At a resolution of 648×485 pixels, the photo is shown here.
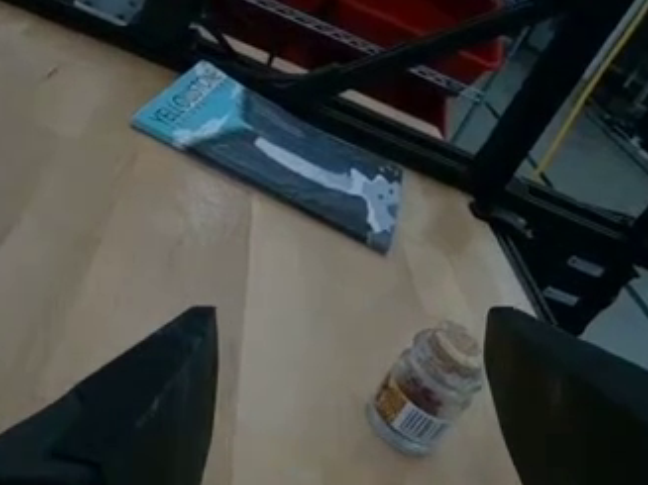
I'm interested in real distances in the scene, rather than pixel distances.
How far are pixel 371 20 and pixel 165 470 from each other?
1.831 metres

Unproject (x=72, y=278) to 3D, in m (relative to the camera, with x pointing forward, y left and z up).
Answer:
(0.311, 0.124, -0.018)

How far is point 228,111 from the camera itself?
0.539 m

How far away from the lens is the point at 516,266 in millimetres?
576

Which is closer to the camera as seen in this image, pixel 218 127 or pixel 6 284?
pixel 6 284

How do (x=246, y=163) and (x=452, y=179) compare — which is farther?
(x=452, y=179)

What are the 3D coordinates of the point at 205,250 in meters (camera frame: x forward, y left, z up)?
(0.383, 0.072, -0.005)

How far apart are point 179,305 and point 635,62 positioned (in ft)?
17.301

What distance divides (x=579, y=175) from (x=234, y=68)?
3.316 metres

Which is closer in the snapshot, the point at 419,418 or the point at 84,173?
the point at 419,418

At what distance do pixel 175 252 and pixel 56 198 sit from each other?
0.073 metres

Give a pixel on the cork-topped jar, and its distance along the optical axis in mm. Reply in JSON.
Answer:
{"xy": [425, 388], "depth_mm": 310}

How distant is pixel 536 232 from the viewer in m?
0.702

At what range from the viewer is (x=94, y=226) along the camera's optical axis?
0.353 m

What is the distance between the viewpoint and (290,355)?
0.341 metres

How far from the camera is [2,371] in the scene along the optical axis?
0.252m

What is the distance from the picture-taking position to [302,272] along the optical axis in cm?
41.1

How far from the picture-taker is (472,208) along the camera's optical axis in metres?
0.643
